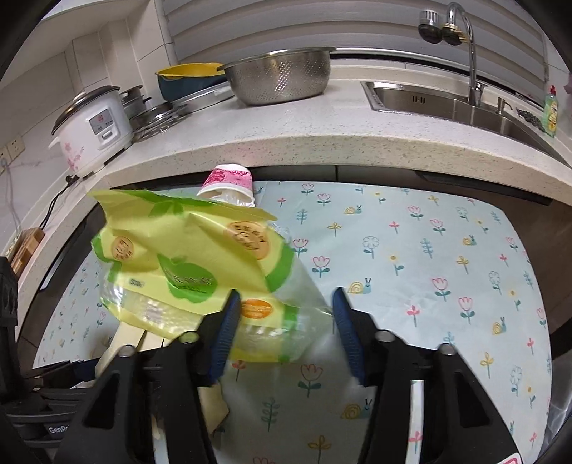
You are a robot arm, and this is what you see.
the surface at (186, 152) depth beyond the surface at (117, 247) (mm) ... 179
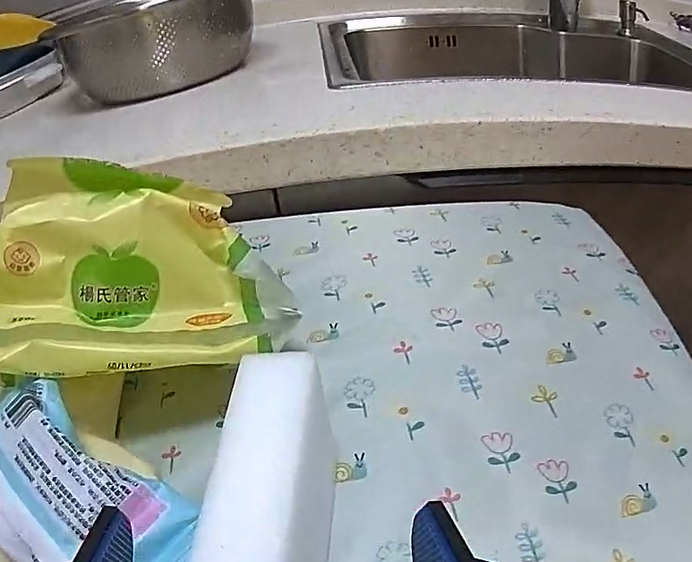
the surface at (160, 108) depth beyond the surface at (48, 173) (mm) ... 304
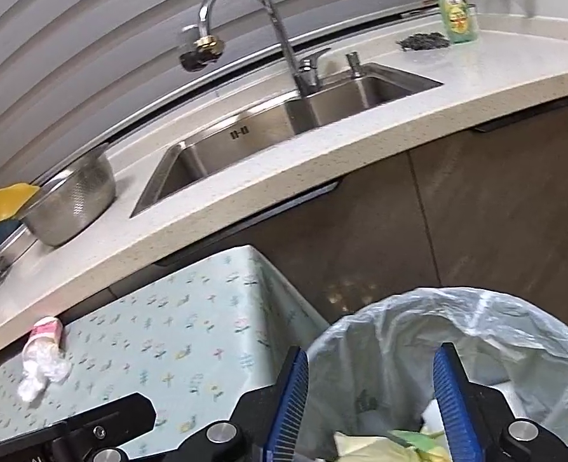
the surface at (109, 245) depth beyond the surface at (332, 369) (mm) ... 265
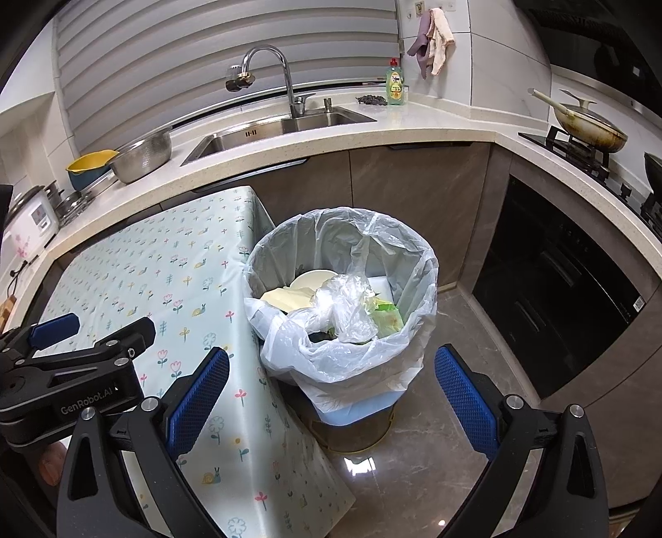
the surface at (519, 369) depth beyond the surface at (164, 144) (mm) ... 172
